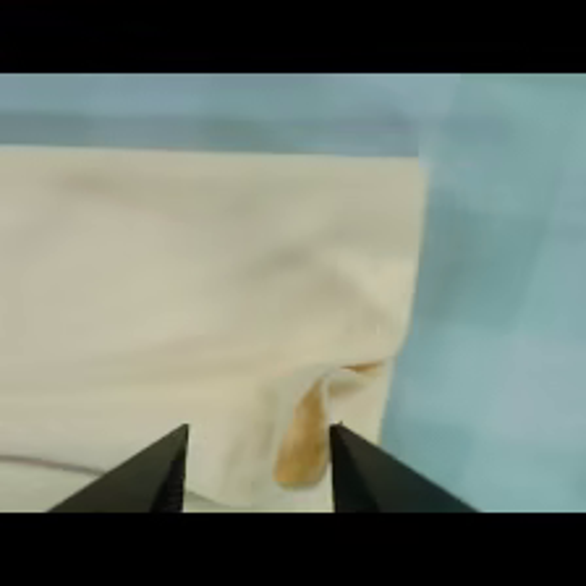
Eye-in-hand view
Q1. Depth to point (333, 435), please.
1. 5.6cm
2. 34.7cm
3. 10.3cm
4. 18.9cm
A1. 4.

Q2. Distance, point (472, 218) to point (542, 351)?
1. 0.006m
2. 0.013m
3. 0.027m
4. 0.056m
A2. 4.

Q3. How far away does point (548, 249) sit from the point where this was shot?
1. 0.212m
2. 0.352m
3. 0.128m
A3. 1.

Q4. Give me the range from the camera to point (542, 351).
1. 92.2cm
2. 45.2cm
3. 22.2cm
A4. 3.

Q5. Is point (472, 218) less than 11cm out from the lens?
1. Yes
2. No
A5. 2.

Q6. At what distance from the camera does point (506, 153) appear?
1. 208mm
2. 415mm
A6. 1.

